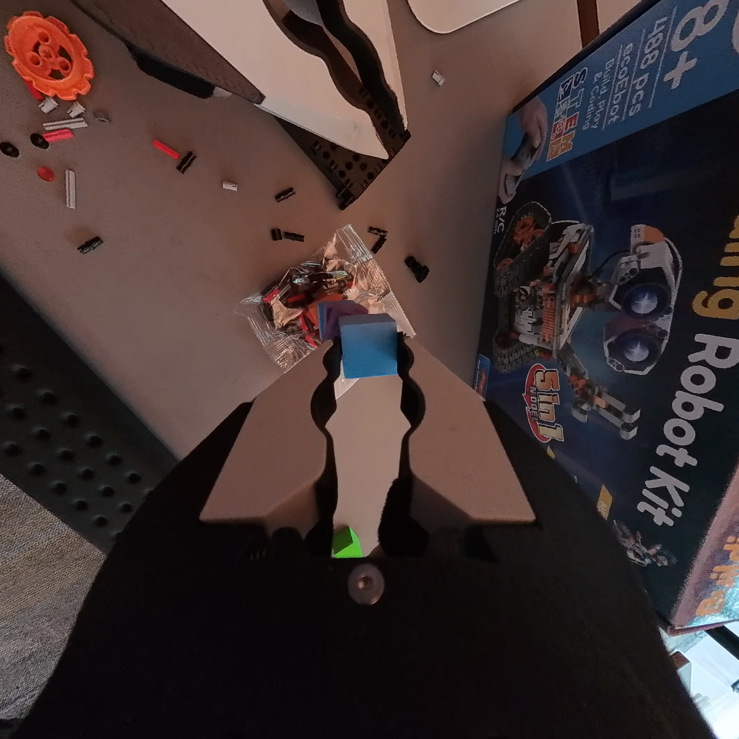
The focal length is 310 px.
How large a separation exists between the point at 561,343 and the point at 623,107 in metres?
0.139

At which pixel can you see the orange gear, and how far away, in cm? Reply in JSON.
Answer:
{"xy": [48, 56], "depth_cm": 18.6}

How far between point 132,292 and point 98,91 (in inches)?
5.03

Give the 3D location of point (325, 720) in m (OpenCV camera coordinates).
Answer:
(-0.005, 0.042, 0.037)

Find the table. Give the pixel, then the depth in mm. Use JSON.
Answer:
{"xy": [160, 320], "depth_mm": 251}

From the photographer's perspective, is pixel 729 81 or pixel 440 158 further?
pixel 440 158

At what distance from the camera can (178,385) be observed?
0.269m

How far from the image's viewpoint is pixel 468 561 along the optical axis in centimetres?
5.2

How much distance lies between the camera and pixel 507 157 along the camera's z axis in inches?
11.01

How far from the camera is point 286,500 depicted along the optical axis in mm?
65

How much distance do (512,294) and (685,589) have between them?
0.218 metres

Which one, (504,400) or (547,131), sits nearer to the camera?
(547,131)

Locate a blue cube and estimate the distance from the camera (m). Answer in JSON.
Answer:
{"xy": [370, 351], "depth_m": 0.137}

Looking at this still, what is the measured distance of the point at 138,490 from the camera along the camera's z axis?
26.6cm

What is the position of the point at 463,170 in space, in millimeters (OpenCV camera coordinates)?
(86, -182, 283)

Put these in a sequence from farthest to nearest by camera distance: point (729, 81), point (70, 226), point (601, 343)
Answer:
point (70, 226) > point (601, 343) > point (729, 81)

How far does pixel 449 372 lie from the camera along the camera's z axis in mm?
107

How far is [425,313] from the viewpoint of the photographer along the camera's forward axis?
31.5 cm

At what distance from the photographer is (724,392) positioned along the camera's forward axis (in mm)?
139

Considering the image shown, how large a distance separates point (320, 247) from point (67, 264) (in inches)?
7.22
